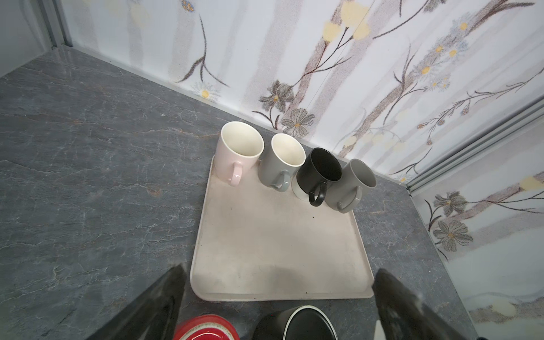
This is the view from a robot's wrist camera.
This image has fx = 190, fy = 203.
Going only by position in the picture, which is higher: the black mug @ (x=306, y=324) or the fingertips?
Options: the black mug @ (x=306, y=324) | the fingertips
the fingertips
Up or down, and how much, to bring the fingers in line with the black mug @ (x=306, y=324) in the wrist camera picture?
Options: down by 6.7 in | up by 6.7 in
down by 6.7 in
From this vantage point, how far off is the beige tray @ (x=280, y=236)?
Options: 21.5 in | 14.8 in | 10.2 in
14.8 in
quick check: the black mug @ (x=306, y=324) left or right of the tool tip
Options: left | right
right
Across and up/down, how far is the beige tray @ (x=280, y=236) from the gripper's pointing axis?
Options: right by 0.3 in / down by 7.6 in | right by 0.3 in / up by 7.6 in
right by 0.3 in / down by 7.6 in
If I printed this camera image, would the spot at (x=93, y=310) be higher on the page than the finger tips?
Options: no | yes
no
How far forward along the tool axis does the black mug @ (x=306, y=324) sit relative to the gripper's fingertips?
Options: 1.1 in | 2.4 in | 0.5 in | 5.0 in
2.4 in
